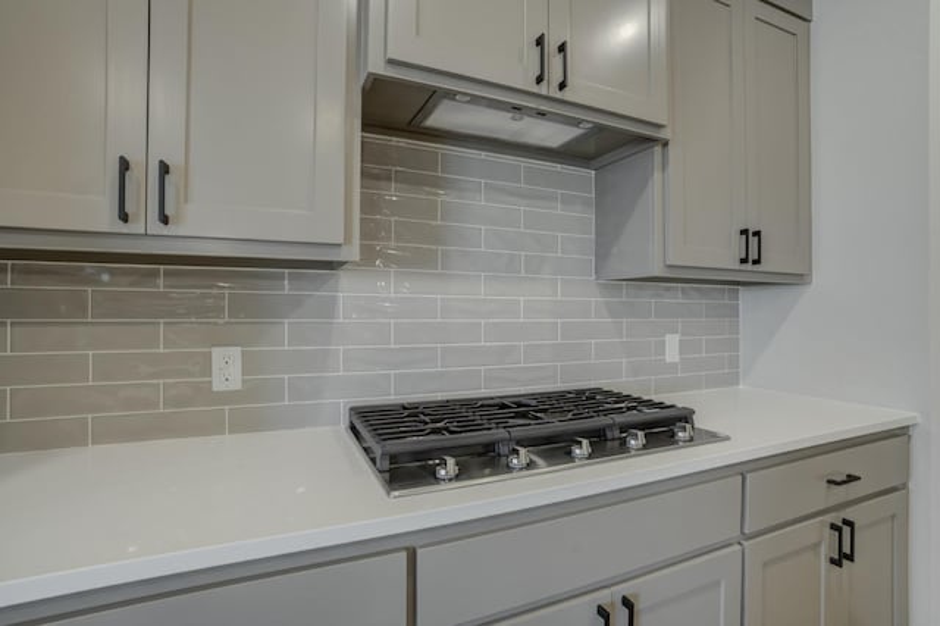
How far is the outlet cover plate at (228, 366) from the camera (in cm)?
135.4
